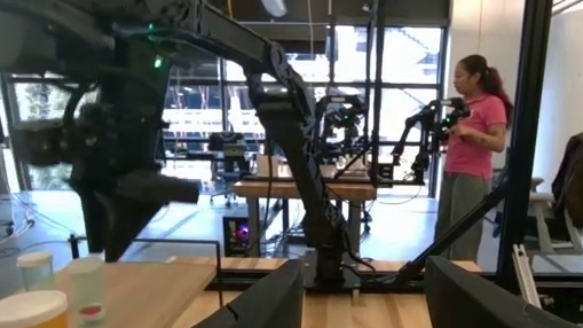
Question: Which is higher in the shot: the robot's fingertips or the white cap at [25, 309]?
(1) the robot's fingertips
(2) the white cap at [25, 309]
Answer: (1) the robot's fingertips

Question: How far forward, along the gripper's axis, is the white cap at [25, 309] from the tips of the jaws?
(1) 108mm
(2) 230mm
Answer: (1) 108mm

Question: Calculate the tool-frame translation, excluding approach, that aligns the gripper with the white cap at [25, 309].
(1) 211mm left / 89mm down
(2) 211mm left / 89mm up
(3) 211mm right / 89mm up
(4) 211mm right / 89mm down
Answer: (1) 211mm left / 89mm down

